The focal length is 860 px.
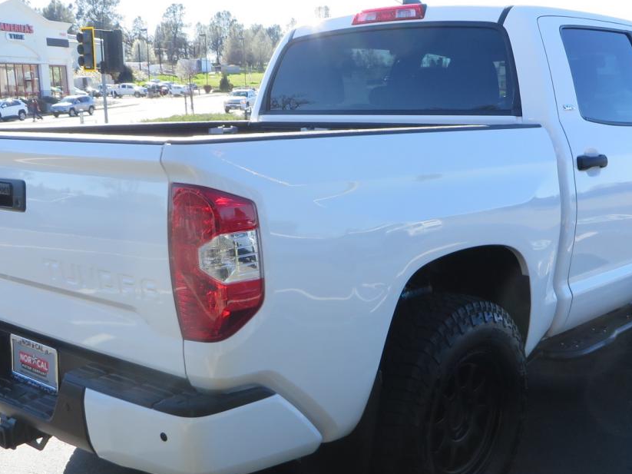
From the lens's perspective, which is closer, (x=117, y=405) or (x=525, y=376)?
(x=117, y=405)

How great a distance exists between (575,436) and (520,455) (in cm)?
40

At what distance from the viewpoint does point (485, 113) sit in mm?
4084

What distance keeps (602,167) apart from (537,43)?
2.10ft

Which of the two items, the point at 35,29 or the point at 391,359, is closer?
the point at 391,359

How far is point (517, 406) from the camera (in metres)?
3.45

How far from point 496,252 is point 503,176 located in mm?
333

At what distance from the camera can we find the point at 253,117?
5147mm

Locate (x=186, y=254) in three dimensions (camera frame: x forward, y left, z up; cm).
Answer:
(245, 36, -5)

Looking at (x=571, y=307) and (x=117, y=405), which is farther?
(x=571, y=307)

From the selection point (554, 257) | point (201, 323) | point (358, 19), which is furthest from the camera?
point (358, 19)

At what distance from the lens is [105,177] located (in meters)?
2.63

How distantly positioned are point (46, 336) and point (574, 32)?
113 inches

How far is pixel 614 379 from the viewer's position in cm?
515

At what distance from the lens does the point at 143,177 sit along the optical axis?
99.3 inches

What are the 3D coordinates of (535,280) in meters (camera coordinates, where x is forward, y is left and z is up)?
(3.59, -0.93, -0.18)

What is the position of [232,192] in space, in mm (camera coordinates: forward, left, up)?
(2429, 232, 122)

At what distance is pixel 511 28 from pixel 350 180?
1687 mm

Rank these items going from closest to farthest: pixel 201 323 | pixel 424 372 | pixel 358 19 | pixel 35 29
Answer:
pixel 201 323
pixel 424 372
pixel 358 19
pixel 35 29

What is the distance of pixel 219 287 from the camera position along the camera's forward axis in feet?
8.02

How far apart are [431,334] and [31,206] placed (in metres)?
1.42

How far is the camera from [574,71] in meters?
4.13

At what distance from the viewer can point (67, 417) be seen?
107 inches
